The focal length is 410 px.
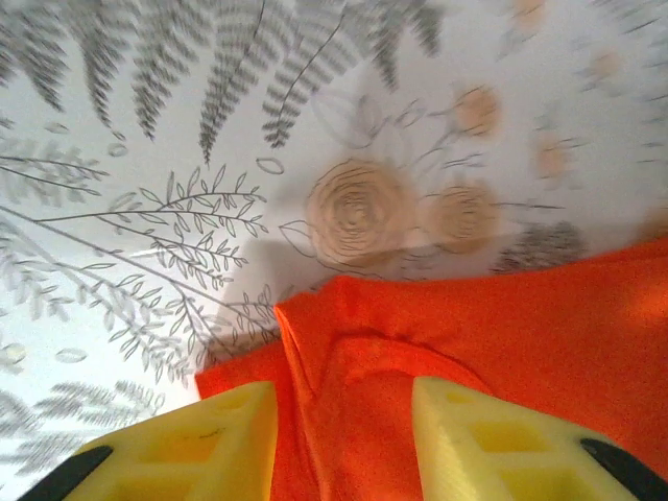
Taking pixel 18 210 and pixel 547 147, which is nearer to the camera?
pixel 18 210

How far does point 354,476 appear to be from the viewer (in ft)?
0.493

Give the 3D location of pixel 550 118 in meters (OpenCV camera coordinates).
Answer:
(0.083, -0.052, 0.157)

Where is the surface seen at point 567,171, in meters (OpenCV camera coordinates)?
(0.093, -0.032, 0.164)

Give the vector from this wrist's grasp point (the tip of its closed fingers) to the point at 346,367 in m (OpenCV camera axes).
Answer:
(0.001, 0.008, 0.055)

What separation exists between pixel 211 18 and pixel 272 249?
7.5cm

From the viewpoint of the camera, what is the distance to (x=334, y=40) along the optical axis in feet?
0.434

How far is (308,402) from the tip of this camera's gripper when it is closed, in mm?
52

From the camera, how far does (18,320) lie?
126 millimetres

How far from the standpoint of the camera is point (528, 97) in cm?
15.3

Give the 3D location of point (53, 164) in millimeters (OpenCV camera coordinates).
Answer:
(-85, -26, 120)

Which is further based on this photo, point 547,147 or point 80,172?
point 547,147

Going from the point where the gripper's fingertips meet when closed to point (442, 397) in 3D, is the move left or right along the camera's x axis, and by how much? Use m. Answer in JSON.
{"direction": "right", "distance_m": 0.019}

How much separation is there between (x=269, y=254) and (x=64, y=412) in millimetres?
87

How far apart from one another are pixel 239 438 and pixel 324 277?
0.085m

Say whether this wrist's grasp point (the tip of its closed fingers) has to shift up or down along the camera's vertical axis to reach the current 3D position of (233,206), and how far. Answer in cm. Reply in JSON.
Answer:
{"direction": "up", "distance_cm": 4.9}

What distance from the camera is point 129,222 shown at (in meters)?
0.128

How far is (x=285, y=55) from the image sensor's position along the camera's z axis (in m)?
0.130

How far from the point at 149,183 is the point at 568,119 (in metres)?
0.157

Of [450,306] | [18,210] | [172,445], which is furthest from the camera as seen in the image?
[450,306]

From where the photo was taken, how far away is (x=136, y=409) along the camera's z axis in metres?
0.141

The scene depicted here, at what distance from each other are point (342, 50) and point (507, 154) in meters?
0.074

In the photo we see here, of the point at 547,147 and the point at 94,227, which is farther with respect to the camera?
the point at 547,147

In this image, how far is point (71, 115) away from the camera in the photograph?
0.390 ft

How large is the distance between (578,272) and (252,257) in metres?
0.134

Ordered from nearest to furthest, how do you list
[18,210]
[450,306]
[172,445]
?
[172,445], [18,210], [450,306]

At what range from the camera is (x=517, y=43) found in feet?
0.484
